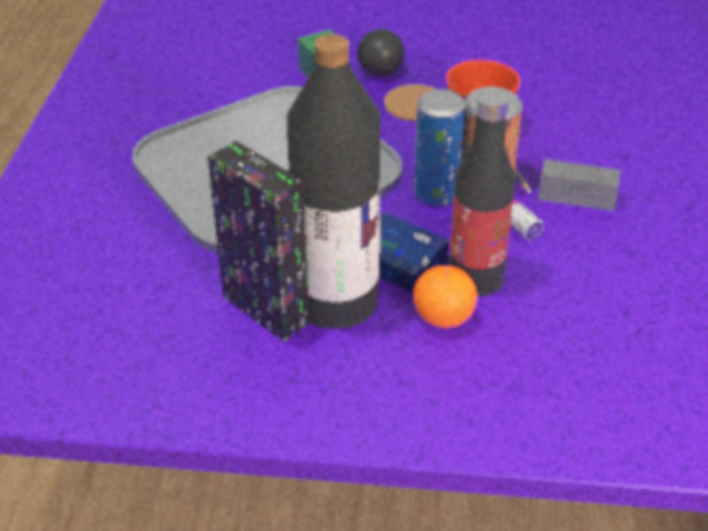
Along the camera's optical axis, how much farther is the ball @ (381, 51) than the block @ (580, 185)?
0.19 m
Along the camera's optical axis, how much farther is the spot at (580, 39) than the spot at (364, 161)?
0.57 m
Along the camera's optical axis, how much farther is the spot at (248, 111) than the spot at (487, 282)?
0.27 m
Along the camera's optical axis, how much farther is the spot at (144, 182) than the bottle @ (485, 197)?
0.24 m
